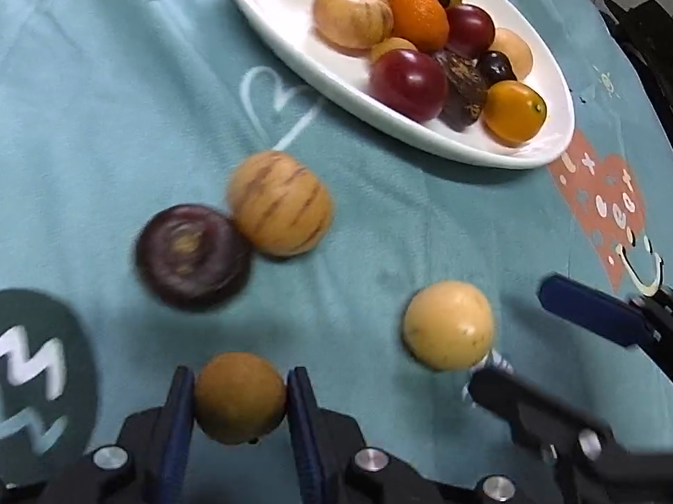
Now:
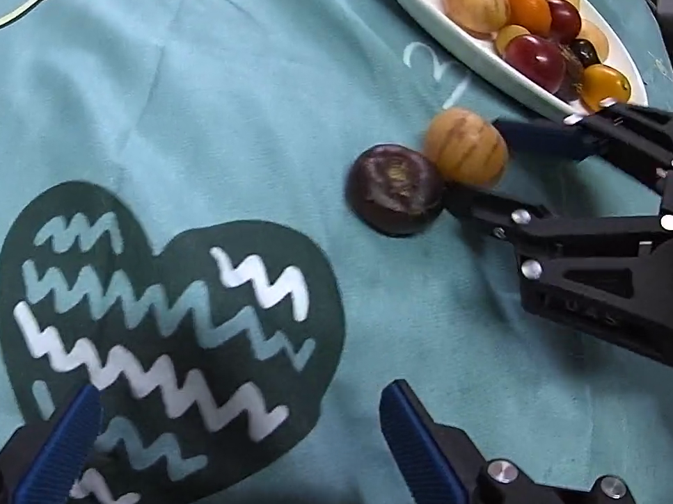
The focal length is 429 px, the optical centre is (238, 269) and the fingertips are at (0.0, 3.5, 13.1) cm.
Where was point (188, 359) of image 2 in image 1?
out of view
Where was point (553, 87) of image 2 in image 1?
[430, 112]
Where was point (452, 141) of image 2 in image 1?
[251, 197]
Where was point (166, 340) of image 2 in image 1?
out of view
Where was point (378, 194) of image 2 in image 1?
[159, 265]
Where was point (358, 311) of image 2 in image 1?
[115, 392]
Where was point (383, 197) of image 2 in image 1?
[164, 269]
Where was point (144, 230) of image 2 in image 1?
out of view
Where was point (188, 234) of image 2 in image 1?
out of view
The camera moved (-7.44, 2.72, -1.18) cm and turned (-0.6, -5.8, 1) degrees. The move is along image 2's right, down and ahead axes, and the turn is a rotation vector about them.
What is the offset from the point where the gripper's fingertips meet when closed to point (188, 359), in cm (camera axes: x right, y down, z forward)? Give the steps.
Same point in image 1: out of view, so can't triangulate
Depth by eye: about 14.1 cm
Right of the camera = (x - centre x) * depth / focal length = (188 - 238) * 14.1 / 429 = -1.6 cm
Down from the camera = (y - centre y) * depth / focal length = (359 - 269) * 14.1 / 429 = 3.0 cm
From the fingertips = (right, down, depth) - fingertips = (-1.6, 3.0, 14.1) - (0.0, 3.5, 13.1) = (-1.6, -0.5, 1.0) cm
Is that point where the fingertips would close? maybe
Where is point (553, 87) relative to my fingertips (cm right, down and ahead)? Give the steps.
Same point in image 1: (430, 112)
Lens distortion: too large to triangulate
Depth by eye: about 18.0 cm
Right of the camera: about 18.1 cm
Down from the camera: about -10.4 cm
From the fingertips = (right, down, depth) - fingertips = (18.1, -10.4, 18.0) - (0.0, 3.5, 13.1) = (18.1, -13.9, 4.9) cm
Is that point where the fingertips would close? no
